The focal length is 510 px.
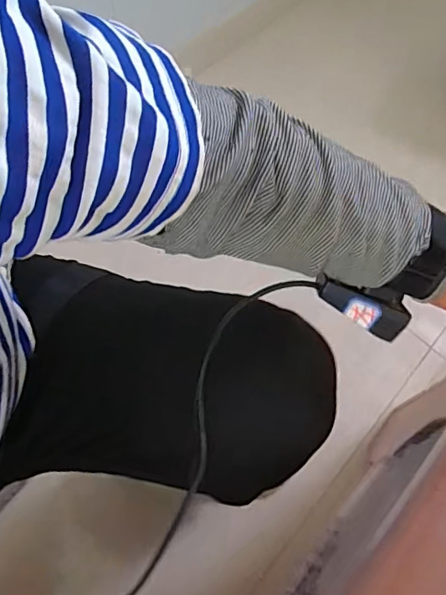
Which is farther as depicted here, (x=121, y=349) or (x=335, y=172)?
(x=121, y=349)

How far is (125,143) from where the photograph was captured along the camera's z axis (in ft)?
0.716

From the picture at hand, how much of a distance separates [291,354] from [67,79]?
34.0 centimetres

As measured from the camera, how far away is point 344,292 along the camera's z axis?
1.245ft

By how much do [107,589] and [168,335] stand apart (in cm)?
50.4

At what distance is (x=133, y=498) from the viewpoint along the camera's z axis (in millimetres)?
867

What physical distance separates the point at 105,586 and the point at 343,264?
2.263ft

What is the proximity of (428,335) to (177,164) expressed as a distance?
71.9 cm

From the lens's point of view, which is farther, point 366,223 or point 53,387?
point 53,387

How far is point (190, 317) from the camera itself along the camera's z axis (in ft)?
1.611

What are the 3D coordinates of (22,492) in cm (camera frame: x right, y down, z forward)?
(-31.0, 28.1, 86.5)

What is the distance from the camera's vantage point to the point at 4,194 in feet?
0.657

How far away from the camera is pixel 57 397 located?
0.504 metres

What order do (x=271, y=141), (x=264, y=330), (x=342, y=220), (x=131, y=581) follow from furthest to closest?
1. (x=131, y=581)
2. (x=264, y=330)
3. (x=342, y=220)
4. (x=271, y=141)

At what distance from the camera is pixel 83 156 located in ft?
0.687

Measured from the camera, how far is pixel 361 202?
30.7cm

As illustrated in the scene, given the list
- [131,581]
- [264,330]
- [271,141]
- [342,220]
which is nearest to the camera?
[271,141]

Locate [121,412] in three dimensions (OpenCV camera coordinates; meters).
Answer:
(-0.094, 0.096, 0.507)

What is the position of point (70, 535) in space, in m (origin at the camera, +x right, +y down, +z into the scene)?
(-0.229, 0.336, 0.853)

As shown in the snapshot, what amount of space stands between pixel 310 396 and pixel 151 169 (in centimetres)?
30.9

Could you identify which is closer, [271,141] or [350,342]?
[271,141]

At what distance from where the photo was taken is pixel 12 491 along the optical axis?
2.760 ft

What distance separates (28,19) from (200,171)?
0.104 metres
